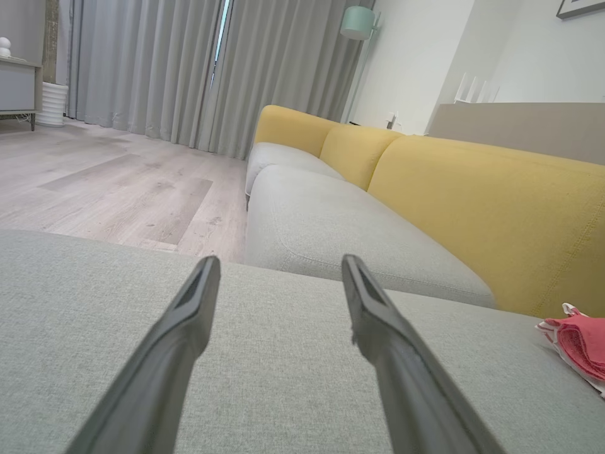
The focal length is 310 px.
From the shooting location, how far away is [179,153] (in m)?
2.976

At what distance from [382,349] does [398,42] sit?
2979 millimetres

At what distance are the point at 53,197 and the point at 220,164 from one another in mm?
1808

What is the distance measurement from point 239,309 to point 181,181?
1.938 m

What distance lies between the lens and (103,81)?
10.122ft

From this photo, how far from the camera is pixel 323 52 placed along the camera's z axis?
11.093ft

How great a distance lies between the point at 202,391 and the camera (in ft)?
0.682

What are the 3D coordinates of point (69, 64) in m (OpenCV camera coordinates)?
(-2.392, -1.676, 2.974)

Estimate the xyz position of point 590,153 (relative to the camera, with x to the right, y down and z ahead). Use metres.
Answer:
(0.879, -0.225, 0.983)

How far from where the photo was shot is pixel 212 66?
3239 mm

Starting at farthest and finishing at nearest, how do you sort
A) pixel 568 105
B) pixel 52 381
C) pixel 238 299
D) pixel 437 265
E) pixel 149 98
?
pixel 149 98, pixel 568 105, pixel 437 265, pixel 238 299, pixel 52 381

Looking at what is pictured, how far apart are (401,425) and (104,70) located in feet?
13.145

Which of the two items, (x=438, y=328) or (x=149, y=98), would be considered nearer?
(x=438, y=328)

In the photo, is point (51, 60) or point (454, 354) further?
point (51, 60)

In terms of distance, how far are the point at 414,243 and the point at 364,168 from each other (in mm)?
1034

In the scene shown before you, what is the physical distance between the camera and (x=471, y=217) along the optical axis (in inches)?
37.38

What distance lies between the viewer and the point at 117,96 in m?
3.160

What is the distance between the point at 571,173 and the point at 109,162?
7.611 feet

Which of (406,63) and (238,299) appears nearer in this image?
(238,299)

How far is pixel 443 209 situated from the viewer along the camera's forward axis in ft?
3.562

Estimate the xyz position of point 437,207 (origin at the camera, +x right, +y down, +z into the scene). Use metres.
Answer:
(0.468, -0.066, 1.114)

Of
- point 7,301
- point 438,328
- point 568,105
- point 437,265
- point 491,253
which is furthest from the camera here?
point 568,105

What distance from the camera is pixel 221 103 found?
3370mm
